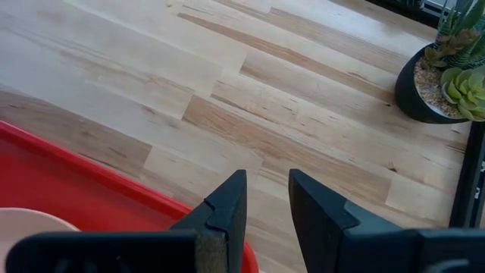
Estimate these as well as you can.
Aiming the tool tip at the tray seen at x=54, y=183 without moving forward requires 24.4 cm left and 10.0 cm down.
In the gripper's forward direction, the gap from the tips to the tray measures 16.3 cm.
